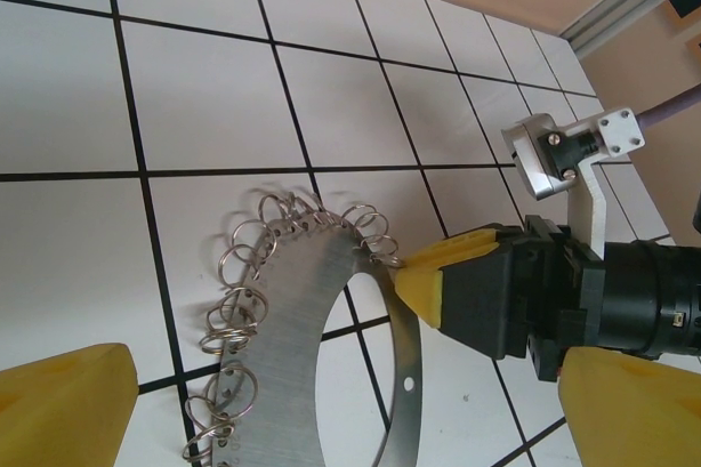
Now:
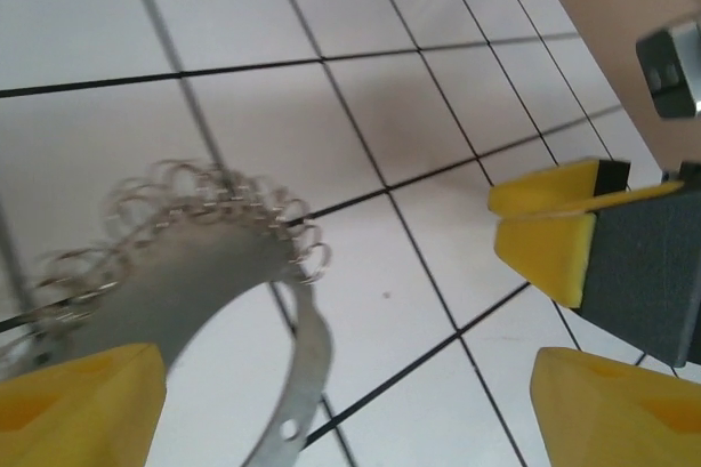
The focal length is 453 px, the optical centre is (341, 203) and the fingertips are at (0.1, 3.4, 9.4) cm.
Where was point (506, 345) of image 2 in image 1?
[569, 463]
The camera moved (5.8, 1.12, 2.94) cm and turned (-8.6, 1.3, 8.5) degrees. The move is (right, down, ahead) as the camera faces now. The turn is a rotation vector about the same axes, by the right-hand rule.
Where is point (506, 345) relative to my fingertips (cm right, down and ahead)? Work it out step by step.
Match in image 1: (569, 463)
Lens distortion: small
Corrected for the turn = (569, 463) rotated by (8.6, -1.3, -8.5) degrees = (571, 345)
Shift in x = 571 − 506 = 65 px
Pixels from centre = 571 − 341 = 230 px
Depth = (focal length × move right − pixels from centre × move ahead) ÷ shift = (453 × 5.8 − 230 × 2.94) ÷ 65 = (2627.4 − 676.2) ÷ 65 = 1951.2 ÷ 65 = 30.0 cm
Right of the camera = (x − centre x) × depth ÷ focal length = (506 − 341) × 30.0 ÷ 453 = 10.9 cm
Down from the camera = (y − centre y) × depth ÷ focal length = (345 − 203) × 30.0 ÷ 453 = 9.4 cm
From the fingertips = (right, down, depth) − fingertips = (10.9, 9.4, 30.0) − (0.1, 3.4, 9.4) = (10.8, 6.0, 20.6) cm
Between the fingers? no
